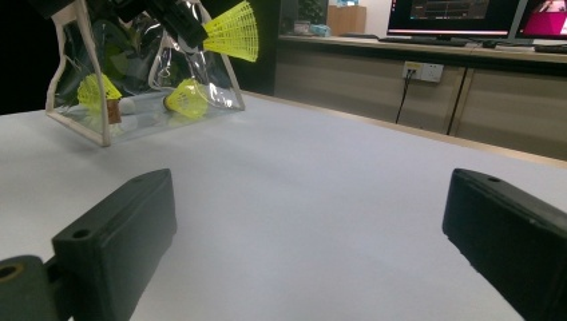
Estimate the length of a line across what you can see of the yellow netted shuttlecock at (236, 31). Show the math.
True size ≈ 5.4 cm
Edges: (206, 31), (257, 31)
Size in the image = 257 − 206 = 51 px
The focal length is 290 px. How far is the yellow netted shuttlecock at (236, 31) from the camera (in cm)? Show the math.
Distance = focal length × true size / size in the image = 290 × 5.4 / 51 = 30.7 cm
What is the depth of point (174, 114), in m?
0.459
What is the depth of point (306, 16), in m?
1.908
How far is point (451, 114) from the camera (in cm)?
134.9
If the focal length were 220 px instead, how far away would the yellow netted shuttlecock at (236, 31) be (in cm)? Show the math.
Distance = focal length × true size / size in the image = 220 × 5.4 / 51 = 23.3 cm
